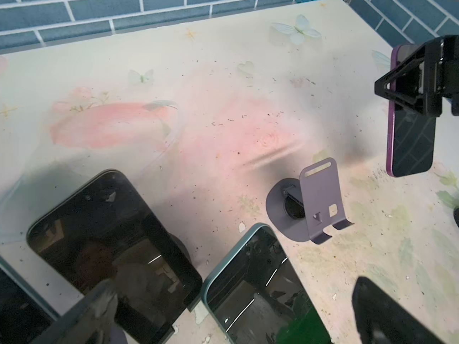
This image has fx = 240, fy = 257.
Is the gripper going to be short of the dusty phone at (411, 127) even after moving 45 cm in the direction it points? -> No
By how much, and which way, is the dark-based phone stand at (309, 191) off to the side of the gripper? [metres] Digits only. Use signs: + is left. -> -0.091
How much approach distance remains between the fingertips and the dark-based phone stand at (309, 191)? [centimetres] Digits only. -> 16.2
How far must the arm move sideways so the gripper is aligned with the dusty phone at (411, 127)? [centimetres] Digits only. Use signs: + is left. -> -20.6
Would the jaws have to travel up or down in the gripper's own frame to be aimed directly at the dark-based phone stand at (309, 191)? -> down
